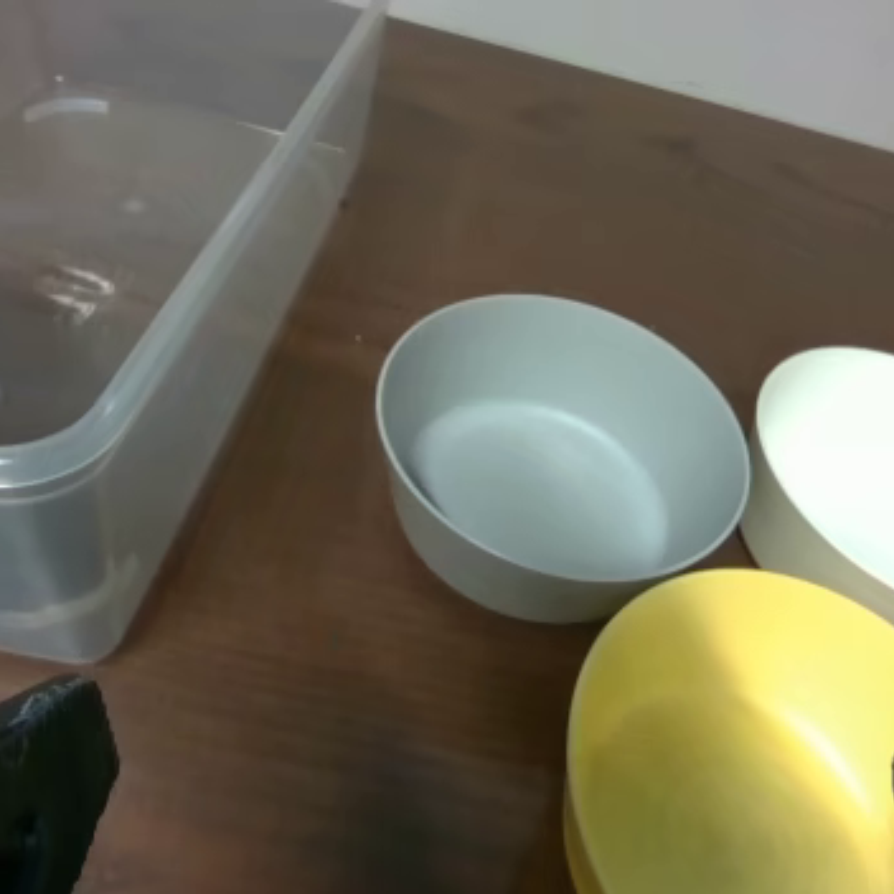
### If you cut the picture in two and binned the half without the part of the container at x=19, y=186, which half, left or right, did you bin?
right

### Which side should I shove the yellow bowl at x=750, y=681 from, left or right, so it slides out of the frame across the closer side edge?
left

